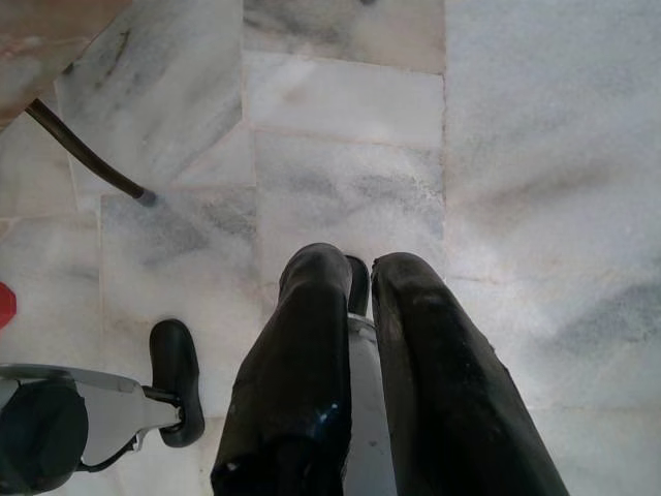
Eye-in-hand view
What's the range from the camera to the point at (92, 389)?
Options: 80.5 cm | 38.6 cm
38.6 cm
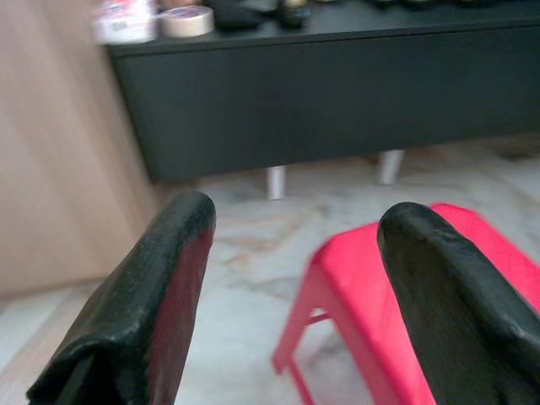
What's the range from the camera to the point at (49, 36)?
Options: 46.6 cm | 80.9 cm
46.6 cm
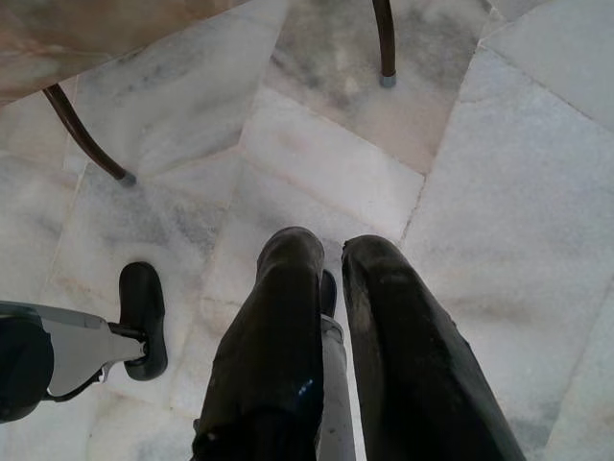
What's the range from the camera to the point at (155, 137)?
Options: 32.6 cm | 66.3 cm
66.3 cm
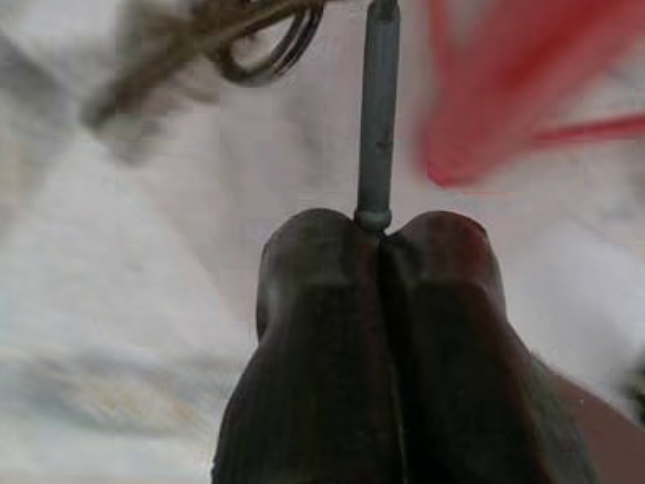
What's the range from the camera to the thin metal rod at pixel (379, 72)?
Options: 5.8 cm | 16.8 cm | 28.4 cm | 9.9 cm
9.9 cm
